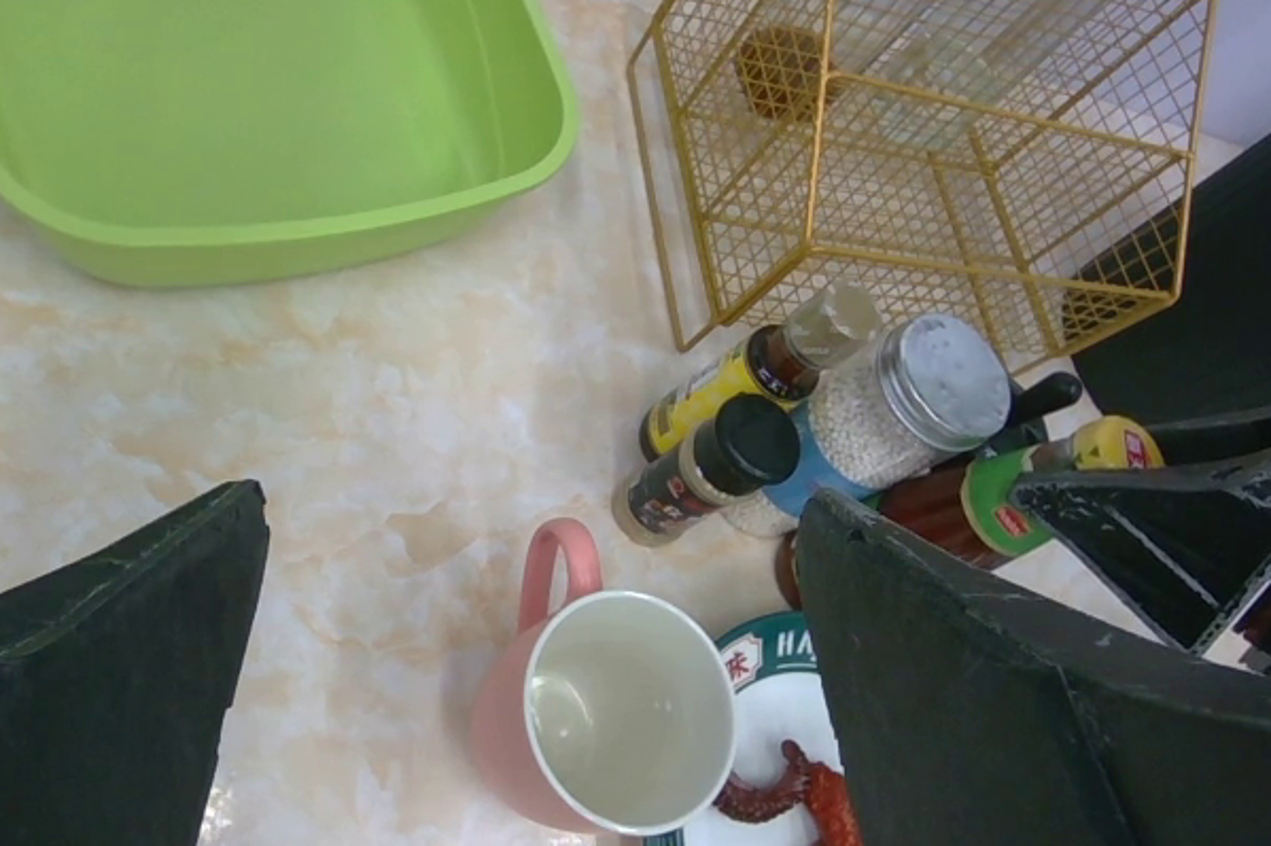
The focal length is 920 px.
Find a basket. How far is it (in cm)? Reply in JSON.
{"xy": [979, 164], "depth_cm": 66.4}
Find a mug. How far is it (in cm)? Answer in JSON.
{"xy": [603, 705], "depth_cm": 38.7}
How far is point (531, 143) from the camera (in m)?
0.474
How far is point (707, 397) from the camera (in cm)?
42.0
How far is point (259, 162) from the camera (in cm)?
47.1
